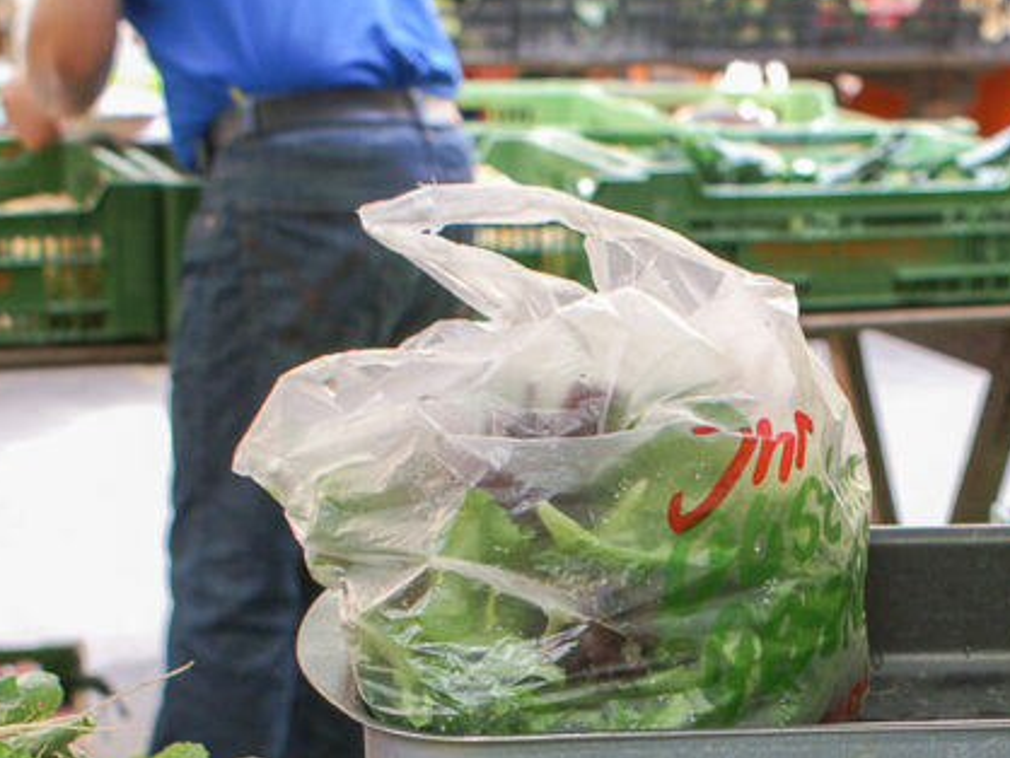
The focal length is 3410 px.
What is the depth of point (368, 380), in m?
1.280
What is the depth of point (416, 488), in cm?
126.0
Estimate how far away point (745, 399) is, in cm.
128.2
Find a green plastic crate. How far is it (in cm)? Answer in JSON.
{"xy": [820, 223], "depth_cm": 280.3}
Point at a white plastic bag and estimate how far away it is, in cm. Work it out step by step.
Pixel: (578, 488)
Endpoints: (286, 375), (861, 597)
Size in the image = √((861 - 286)² + (597 - 375)²) = 616 px
True size ≈ 23.0 cm
Distance = focal length · true size / size in the image = 3410 · 23.0 / 616 = 127.3 cm
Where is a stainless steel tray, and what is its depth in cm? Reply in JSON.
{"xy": [962, 730], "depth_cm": 124.3}
